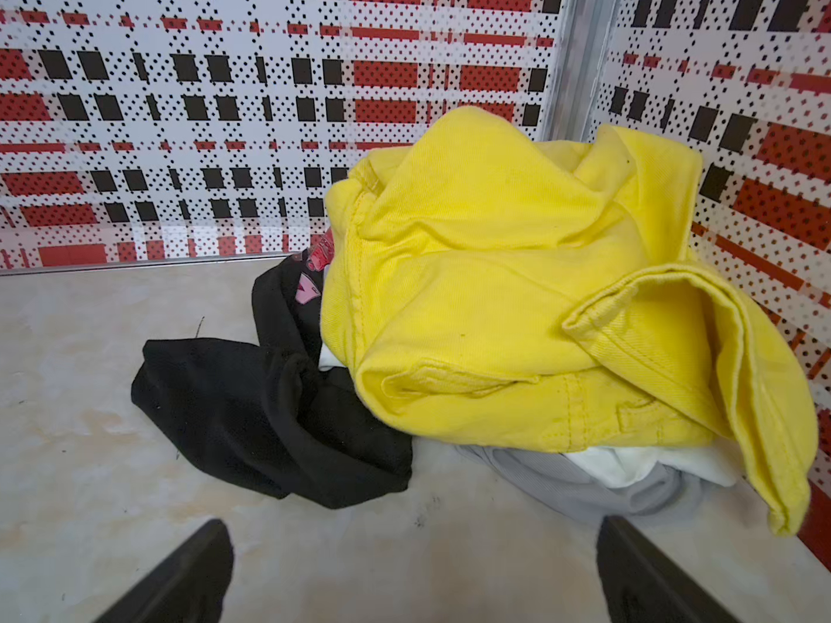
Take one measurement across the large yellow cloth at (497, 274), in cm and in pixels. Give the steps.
Physical size: about 26.7 cm
Endpoints: (334, 230), (793, 355)
Size in pixels = sqrt((793 - 334)^2 + (355 - 230)^2) = 476 px
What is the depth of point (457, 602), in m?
0.185
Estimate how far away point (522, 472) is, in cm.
22.9
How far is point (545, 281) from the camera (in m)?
0.204
